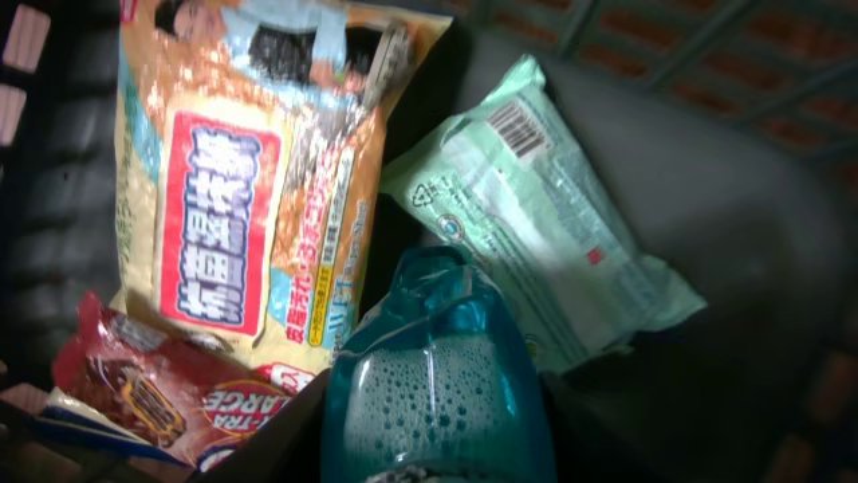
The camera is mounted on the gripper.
How long is the black barcode @ 519,132 (inches)?
0.9 inches
In this picture, how far from the camera is the black barcode @ 519,132?
a. 6.9 inches
b. 3.2 inches
a
What gripper opening do I need for the black barcode @ 519,132 (inches)?
0.6 inches
What depth does the camera see the pale green packet at?
a. 6.8 inches
b. 2.3 inches
c. 11.6 inches
d. 4.0 inches
a
